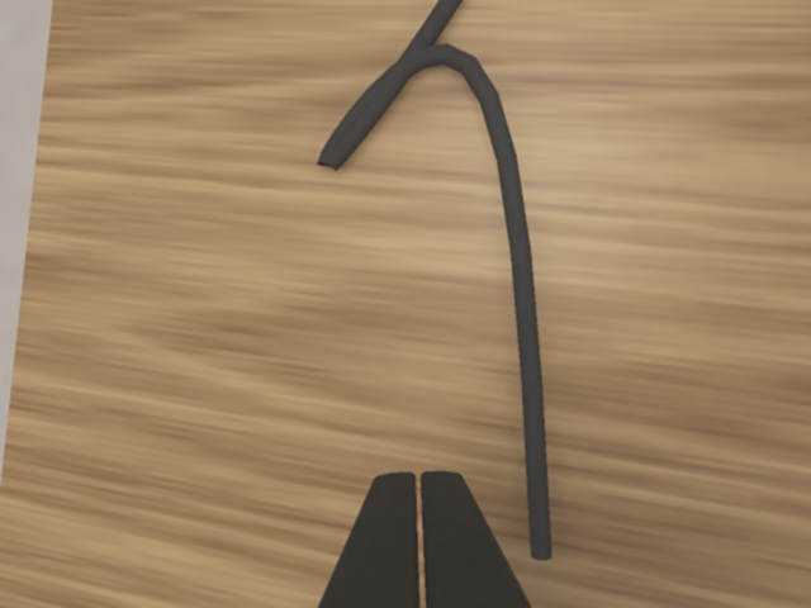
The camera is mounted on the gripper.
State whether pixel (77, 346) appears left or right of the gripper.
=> left
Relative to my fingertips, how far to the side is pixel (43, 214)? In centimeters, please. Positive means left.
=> +13.3
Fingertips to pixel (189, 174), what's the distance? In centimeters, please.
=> 14.7
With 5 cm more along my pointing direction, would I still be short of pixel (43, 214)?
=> Yes.
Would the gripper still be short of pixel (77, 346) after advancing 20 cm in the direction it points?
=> No.
